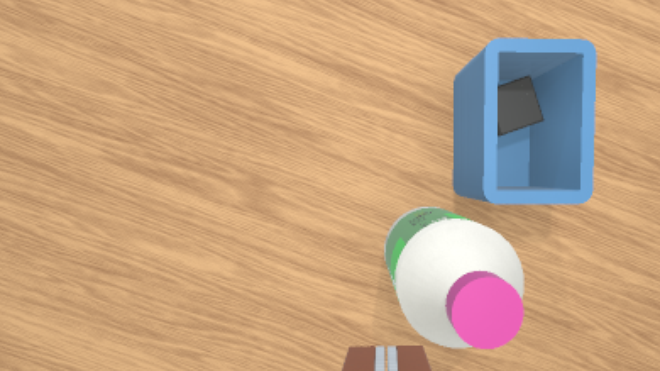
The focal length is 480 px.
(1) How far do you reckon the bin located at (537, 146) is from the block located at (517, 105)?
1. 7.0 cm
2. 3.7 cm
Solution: 2
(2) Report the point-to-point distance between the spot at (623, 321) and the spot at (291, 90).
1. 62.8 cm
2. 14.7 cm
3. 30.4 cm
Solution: 3
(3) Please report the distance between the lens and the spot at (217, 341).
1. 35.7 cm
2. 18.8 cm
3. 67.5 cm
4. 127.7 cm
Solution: 1
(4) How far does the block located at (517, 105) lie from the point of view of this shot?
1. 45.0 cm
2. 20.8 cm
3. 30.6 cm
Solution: 3
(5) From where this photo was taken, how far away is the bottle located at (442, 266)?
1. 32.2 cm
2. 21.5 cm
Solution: 2
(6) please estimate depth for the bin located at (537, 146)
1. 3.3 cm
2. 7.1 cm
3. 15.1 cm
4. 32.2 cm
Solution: 4
